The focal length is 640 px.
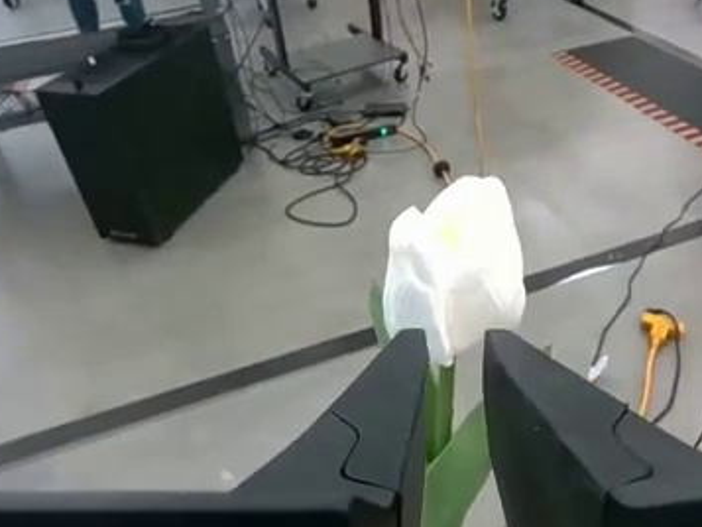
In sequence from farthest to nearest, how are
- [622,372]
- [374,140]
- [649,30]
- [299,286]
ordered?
[649,30] → [374,140] → [299,286] → [622,372]

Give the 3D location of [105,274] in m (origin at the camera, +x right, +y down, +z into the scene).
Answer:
(-0.807, 0.034, 2.194)

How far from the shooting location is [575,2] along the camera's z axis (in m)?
3.731

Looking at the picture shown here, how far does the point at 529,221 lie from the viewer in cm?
211.9

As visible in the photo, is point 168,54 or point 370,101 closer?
point 168,54

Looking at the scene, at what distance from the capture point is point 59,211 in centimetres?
254.9

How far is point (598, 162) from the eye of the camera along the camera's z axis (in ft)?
7.692

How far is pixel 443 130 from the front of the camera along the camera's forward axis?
2.678 meters

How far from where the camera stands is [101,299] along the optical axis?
209.3 centimetres

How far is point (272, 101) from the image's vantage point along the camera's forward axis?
3.061 meters

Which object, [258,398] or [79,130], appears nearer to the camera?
[258,398]

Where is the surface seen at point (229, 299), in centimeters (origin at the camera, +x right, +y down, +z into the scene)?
(-36.9, 11.0, 201.0)

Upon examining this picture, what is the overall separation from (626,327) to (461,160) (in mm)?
1034

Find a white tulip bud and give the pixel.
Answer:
(453, 274)

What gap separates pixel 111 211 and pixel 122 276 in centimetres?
23.1

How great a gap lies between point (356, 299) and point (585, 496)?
1862 millimetres

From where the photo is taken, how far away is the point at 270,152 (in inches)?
107.33

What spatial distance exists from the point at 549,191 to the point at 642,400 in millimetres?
957
